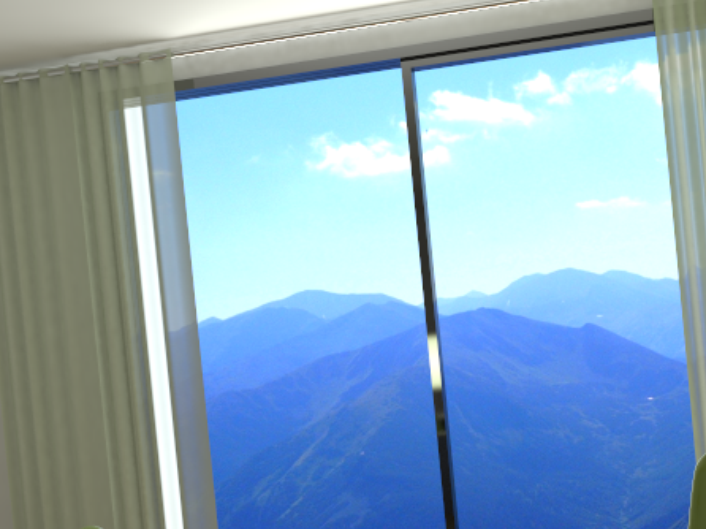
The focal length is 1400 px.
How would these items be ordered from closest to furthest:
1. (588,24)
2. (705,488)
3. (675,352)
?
(705,488) < (588,24) < (675,352)

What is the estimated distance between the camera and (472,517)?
12294mm

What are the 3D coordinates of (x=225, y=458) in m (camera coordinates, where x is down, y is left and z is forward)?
(1.70, 1.12, 12.18)

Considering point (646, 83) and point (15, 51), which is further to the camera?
point (646, 83)

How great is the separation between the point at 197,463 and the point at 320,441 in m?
6.10

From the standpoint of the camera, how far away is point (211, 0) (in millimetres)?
5839

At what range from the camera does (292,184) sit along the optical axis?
493 inches

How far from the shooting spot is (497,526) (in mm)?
12266

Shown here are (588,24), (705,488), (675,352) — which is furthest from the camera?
(675,352)

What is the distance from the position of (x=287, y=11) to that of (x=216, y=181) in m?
6.33

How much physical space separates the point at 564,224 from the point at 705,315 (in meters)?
6.48

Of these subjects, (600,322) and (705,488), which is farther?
(600,322)

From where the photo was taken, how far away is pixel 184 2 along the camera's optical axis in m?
5.82

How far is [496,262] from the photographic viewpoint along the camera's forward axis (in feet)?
40.7

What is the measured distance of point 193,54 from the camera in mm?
6412

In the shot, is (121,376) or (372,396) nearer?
(121,376)

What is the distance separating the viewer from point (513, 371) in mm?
12329

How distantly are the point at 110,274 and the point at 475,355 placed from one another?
6.37 meters

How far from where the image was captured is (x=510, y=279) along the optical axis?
1238cm

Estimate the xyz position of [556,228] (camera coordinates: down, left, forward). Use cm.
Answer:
(-30, -177, 1233)

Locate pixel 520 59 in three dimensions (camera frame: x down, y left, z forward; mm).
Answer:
(-1773, -1451, 12463)

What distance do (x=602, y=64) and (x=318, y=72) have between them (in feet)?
20.8

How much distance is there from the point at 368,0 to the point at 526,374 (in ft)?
22.0
